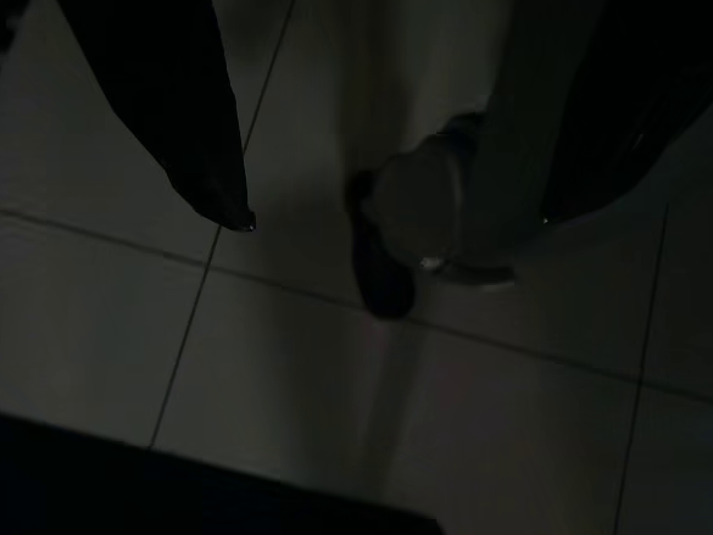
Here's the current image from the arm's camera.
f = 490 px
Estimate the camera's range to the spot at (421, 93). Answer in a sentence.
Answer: The spot at (421, 93) sits 64.1 centimeters from the camera.
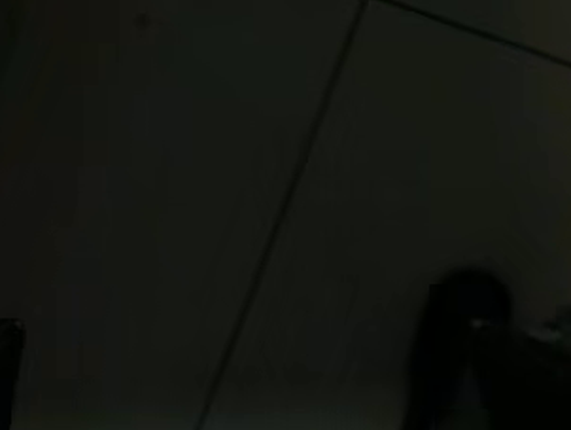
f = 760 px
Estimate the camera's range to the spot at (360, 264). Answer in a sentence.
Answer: The spot at (360, 264) sits 61.7 centimeters from the camera.
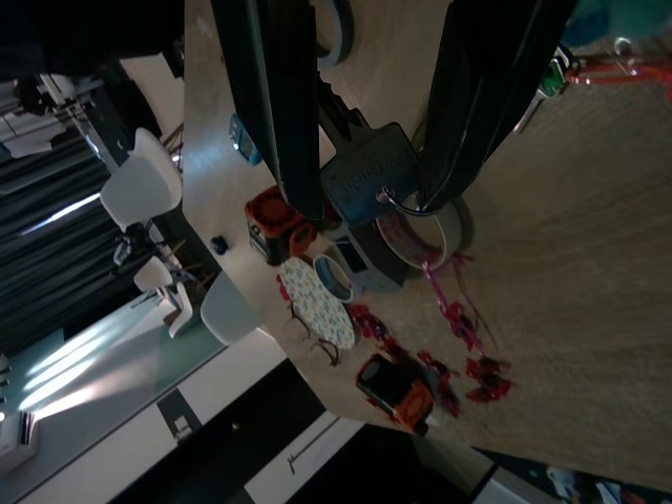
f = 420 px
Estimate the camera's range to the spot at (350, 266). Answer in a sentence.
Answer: The spot at (350, 266) sits 43.8 centimeters from the camera.
